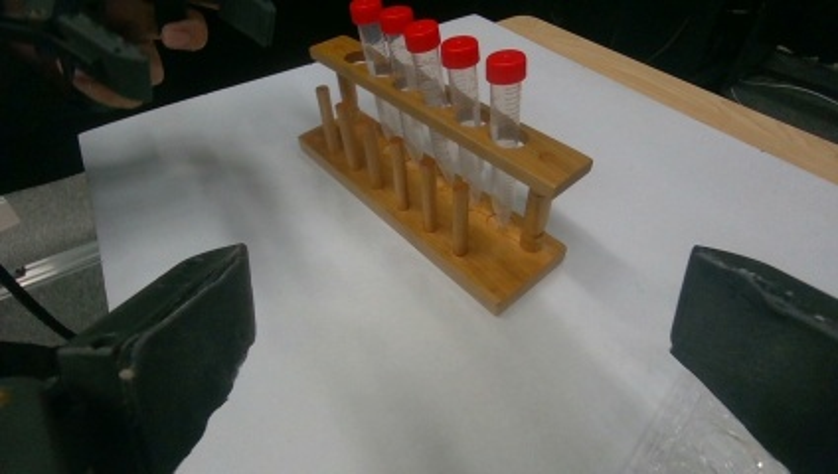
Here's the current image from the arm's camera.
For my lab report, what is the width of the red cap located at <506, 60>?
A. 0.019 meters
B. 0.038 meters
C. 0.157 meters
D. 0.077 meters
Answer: A. 0.019 meters
